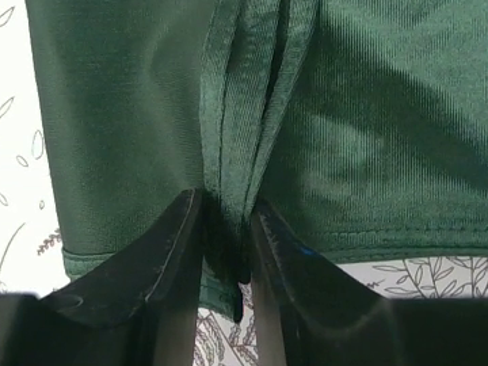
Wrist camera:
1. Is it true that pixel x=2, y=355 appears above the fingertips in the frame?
no
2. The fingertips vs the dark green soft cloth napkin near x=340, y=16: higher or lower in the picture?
lower
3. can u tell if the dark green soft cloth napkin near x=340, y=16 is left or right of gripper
right
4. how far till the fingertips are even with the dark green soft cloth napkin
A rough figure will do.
4 cm
